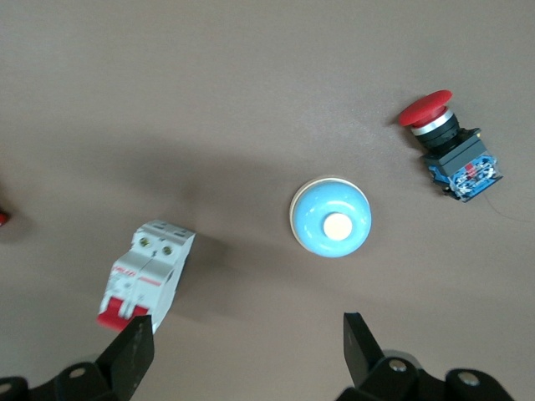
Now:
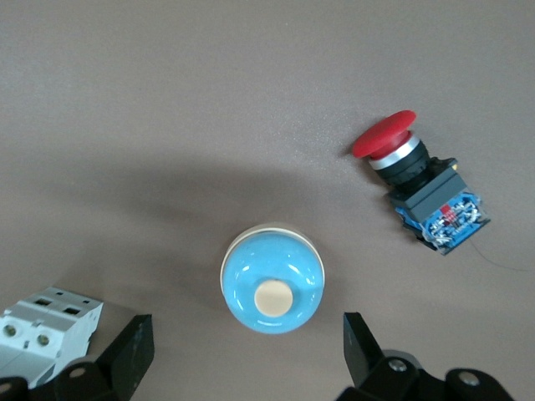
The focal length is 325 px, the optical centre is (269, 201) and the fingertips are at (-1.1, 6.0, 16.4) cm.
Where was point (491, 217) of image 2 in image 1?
[504, 175]
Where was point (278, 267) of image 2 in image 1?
[340, 205]
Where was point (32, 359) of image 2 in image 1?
[160, 263]
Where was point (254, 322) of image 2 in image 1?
[319, 246]
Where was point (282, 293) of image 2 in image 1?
[344, 222]
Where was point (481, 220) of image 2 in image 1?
[495, 176]
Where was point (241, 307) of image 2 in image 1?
[310, 236]
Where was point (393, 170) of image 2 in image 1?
[431, 136]
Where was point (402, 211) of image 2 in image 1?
[434, 168]
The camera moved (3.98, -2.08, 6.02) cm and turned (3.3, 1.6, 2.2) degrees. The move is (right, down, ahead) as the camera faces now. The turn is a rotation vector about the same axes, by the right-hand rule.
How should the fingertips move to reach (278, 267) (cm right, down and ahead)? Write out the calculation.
In image 1: (340, 205)
Lens distortion: small
Without the rotation = (340, 205) rotated by (-3.3, -1.6, -2.2) degrees = (331, 221)
Shift in x = 331 - 278 = 53 px
Pixels from centre = 331 - 269 = 62 px
Depth = (focal length * move right - pixels from centre * move ahead) / shift = (325 * 3.98 - 62 * 6.02) / 53 = (1293.5 - 373.24) / 53 = 920.26 / 53 = 17.4 cm
Right of the camera = (x - centre x) * depth / focal length = (278 - 269) * 17.4 / 325 = 0.5 cm
Down from the camera = (y - centre y) * depth / focal length = (267 - 201) * 17.4 / 325 = 3.5 cm
Offset = (right, down, depth) - fingertips = (0.5, 3.5, 17.4) - (-1.1, 6.0, 16.4) = (1.6, -2.5, 1.0) cm
Between the fingers? no
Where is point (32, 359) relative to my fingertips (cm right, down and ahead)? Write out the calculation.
In image 1: (160, 263)
Lens distortion: small
Without the rotation = (160, 263) rotated by (-3.3, -1.6, -2.2) degrees = (151, 288)
Shift in x = 151 - 32 = 119 px
Pixels from centre = 151 - 269 = -118 px
Depth = (focal length * move right - pixels from centre * move ahead) / shift = (325 * 3.98 - (-118) * 6.02) / 119 = (1293.5 - (-710.36)) / 119 = 2003.86 / 119 = 16.8 cm
Right of the camera ~ -12.4 cm
Down from the camera ~ 8.3 cm
Offset = (right, down, depth) - fingertips = (-12.4, 8.3, 16.8) - (-1.1, 6.0, 16.4) = (-11.3, 2.3, 0.4) cm
Between the fingers? no
